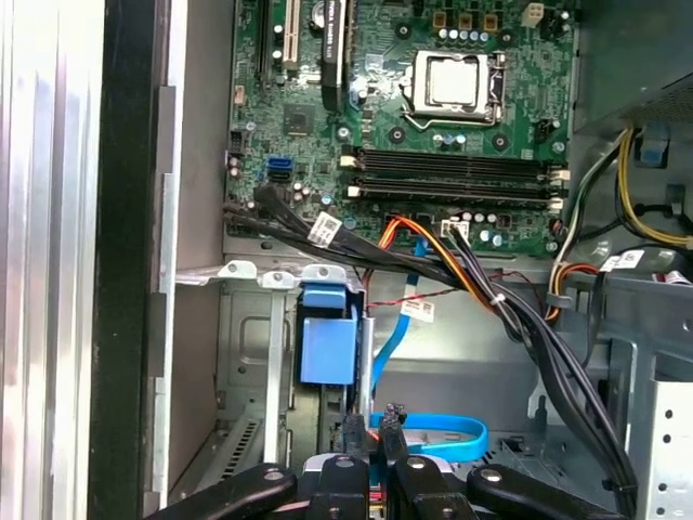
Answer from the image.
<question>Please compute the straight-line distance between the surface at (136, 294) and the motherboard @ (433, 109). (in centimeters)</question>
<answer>23.7 cm</answer>
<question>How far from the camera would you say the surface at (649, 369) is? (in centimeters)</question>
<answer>21.8 cm</answer>
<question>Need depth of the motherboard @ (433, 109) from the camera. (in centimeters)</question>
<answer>30.3 cm</answer>
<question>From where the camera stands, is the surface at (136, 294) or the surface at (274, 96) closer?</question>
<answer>the surface at (136, 294)</answer>
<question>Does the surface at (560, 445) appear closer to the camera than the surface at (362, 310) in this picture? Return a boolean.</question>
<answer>false</answer>
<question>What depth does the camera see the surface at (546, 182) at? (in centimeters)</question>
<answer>30.3 cm</answer>
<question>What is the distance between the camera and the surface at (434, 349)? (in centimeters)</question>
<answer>33.3 cm</answer>
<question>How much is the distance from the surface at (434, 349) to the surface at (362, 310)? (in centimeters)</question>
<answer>16.8 cm</answer>
